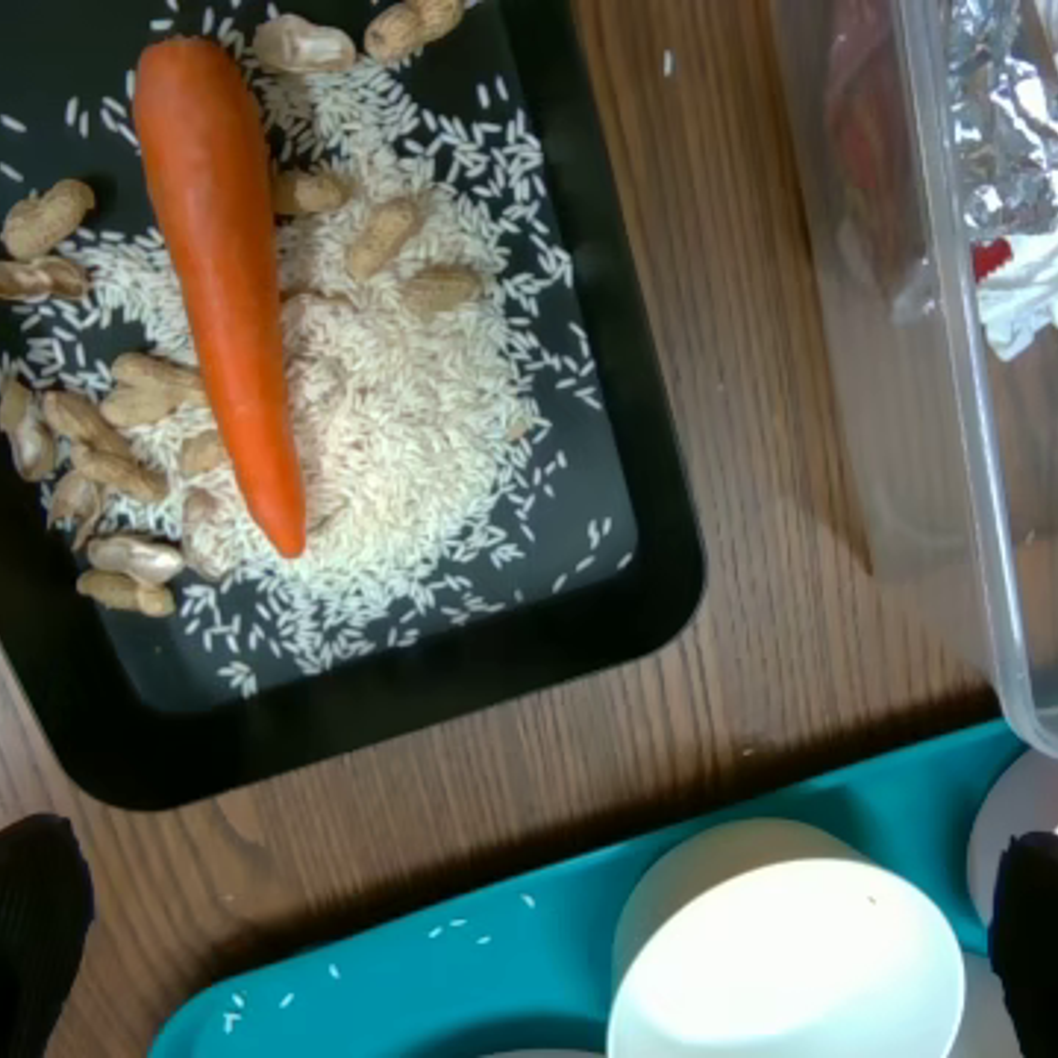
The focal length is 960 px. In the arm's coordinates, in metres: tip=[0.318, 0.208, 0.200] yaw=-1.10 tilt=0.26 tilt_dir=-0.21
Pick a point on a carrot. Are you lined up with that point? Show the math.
Carrot: pixel (198, 113)
Where the gripper would land: (432, 477)
Offset right in the picture ≈ -0.056 m
Offset up in the picture ≈ 0.096 m
Picture right, in the arm's axes = (cos(yaw), sin(yaw)) = (cos(-1.10), sin(-1.10)) = (0.454, -0.891)
Picture up, in the arm's axes = (-sin(yaw), cos(yaw)) = (0.891, 0.454)
Move = offset right × picture right + offset up × picture up = -0.056 × (0.454, -0.891) + 0.096 × (0.891, 0.454) = (0.060, 0.093) m
New position = tip + move = (0.318, 0.208) + (0.060, 0.093) = (0.378, 0.301) m
Length of the move = √(0.060² + 0.093²) = 0.111 m
Lined up (within 0.02 m)? 0.111 ≥ 0.02, so no
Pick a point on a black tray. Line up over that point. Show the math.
Black tray: pixel (160, 739)
Where the gripper would land: (432, 477)
Offset right in the picture ≈ -0.084 m
Offset up in the picture ≈ -0.079 m
Picture right, in the arm's axes = (cos(yaw), sin(yaw)) = (cos(-1.10), sin(-1.10)) = (0.454, -0.891)
Picture up, in the arm's axes = (-sin(yaw), cos(yaw)) = (0.891, 0.454)
Move = offset right × picture right + offset up × picture up = -0.084 × (0.454, -0.891) + (-0.079) × (0.891, 0.454) = (-0.109, 0.039) m
New position = tip + move = (0.318, 0.208) + (-0.109, 0.039) = (0.209, 0.247) m
Length of the move = √((-0.109)² + 0.039²) = 0.116 m
Already lined up (within 0.02 m)? 0.116 ≥ 0.02, so no
